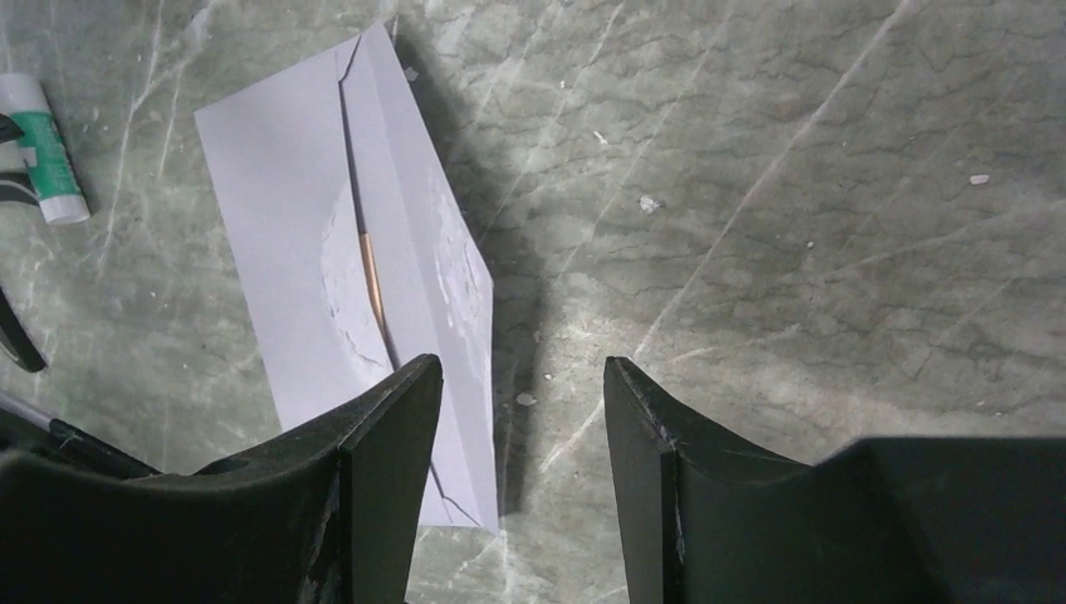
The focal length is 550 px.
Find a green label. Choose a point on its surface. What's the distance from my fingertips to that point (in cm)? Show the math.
Where the fingertips would meet: pixel (521, 368), depth ~ 14.9 cm
Green label: pixel (42, 144), depth ~ 29.9 cm
Ahead = object depth - fingertip depth = 29.9 - 14.9 = 15.0 cm
Right of the fingertips ~ -27.2 cm
Down from the fingertips ~ -10.5 cm
Distance = sqrt(ahead**2 + right**2 + down**2) = sqrt(15.0**2 + (-27.2)**2 + (-10.5)**2) = 32.8 cm
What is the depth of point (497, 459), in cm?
24.4
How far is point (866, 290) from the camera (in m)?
0.177
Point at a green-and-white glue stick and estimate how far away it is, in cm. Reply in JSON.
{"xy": [60, 181], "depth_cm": 30.2}
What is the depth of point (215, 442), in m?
0.316
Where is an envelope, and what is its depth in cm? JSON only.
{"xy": [323, 164], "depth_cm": 24.5}
